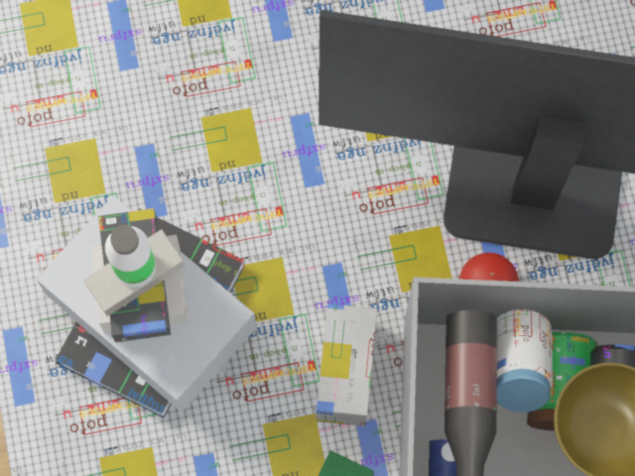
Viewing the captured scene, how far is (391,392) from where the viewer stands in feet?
7.287

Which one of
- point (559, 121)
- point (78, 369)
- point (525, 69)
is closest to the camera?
point (525, 69)

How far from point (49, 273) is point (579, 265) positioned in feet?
2.204

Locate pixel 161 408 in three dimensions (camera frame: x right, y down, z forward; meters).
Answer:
(-0.193, 0.210, 2.184)

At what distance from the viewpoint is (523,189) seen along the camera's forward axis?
2.213m

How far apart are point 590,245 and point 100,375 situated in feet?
2.106

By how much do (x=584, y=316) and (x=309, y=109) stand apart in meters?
0.457

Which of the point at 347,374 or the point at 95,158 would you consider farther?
the point at 95,158

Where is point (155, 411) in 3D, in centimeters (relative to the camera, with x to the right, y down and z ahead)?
(-20.2, 21.5, 220.4)

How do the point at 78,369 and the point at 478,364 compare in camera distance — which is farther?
the point at 78,369

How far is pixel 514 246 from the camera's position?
7.434ft

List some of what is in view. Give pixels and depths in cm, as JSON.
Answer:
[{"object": "box", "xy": [122, 294], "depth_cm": 201.0}, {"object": "jar", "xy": [524, 360], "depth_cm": 205.7}]

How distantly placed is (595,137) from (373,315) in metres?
0.347

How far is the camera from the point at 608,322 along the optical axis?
2.188 m

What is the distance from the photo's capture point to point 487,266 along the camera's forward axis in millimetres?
2194

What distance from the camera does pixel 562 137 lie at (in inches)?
79.35

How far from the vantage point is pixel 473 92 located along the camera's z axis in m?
1.989

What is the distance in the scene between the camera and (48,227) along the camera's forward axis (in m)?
2.277
